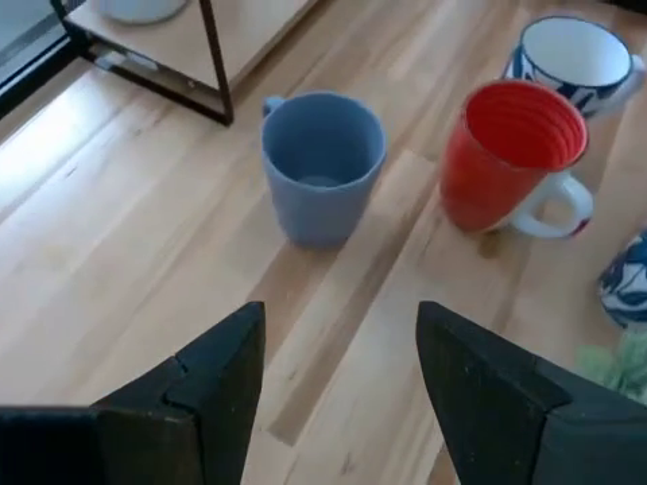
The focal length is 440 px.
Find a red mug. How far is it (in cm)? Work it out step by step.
Location: (518, 139)
Opposite edges: (516, 80), (516, 228)
Apparent span = 228 - 80 = 148 px
Actual span ≈ 11.4 cm
Depth = focal length · actual span / apparent span = 440 · 11.4 / 148 = 33.9 cm
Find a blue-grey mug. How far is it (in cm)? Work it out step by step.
Location: (324, 135)
Opposite edges: (324, 92), (324, 247)
Apparent span = 247 - 92 = 155 px
Actual span ≈ 12.0 cm
Depth = focal length · actual span / apparent span = 440 · 12.0 / 155 = 34.1 cm
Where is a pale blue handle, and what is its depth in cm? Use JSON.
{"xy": [272, 101], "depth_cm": 33.6}
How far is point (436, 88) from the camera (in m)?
0.468
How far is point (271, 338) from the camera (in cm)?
33.2
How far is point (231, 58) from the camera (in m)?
0.413
